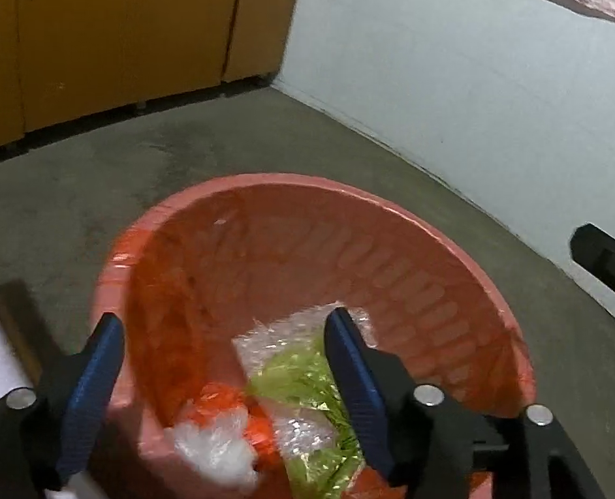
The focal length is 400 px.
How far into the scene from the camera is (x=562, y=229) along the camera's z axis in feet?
4.018

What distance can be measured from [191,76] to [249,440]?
125.6 centimetres

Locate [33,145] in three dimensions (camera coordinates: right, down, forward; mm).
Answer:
(-796, -301, 952)

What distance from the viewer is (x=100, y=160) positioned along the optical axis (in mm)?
995

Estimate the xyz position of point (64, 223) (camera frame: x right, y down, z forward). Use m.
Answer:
(-0.555, -0.054, 0.801)

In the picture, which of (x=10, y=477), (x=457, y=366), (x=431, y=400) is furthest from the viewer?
(x=457, y=366)

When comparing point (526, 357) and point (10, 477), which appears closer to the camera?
point (10, 477)

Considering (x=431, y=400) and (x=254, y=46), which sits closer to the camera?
(x=431, y=400)

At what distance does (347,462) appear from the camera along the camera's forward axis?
11.29 inches

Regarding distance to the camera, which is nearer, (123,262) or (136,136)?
(123,262)

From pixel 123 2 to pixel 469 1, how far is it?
1083 millimetres

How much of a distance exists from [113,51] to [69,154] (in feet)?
1.079

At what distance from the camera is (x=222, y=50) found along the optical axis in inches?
50.86

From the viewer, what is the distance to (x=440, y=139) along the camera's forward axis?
4.497 ft

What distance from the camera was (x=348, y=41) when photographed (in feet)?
4.544

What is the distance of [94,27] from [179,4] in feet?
0.971

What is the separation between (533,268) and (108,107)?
1484 millimetres

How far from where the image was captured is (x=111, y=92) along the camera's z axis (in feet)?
3.386

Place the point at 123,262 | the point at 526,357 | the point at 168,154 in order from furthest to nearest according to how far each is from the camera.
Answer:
the point at 168,154 → the point at 526,357 → the point at 123,262

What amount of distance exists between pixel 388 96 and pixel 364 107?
0.371ft

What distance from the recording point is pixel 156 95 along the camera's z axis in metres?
1.186

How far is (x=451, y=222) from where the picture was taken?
4.140 ft

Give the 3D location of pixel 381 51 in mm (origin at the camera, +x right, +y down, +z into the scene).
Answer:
(299, -709, 1335)
